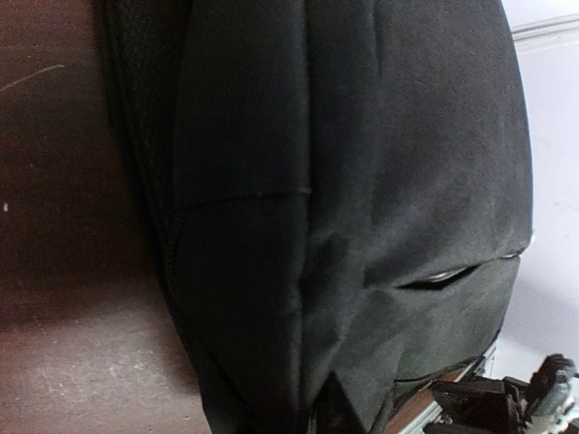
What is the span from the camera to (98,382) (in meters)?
0.126

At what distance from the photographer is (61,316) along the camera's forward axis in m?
0.116

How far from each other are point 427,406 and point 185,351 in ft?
1.282

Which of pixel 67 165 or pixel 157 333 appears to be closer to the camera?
pixel 67 165

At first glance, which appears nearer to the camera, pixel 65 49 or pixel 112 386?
pixel 65 49

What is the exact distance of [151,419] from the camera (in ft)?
0.471

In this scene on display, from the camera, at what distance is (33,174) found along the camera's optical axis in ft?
0.349

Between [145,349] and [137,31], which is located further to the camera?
[145,349]

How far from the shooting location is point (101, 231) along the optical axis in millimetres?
131

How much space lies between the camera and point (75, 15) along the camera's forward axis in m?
0.107

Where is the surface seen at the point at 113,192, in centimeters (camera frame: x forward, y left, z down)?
(13.4, 9.2, -1.7)

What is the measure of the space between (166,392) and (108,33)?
206mm

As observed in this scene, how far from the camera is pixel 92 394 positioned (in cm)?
12.3

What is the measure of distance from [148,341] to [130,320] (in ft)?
0.052

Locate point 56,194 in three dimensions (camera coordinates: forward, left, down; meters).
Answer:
(0.115, 0.116, -0.015)

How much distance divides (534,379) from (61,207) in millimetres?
363

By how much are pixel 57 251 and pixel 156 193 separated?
59 mm

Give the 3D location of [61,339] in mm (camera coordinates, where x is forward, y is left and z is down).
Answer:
(115, 119, 57)

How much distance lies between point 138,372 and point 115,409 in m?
0.029

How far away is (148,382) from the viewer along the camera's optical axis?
0.475 ft

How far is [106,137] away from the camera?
0.129 m
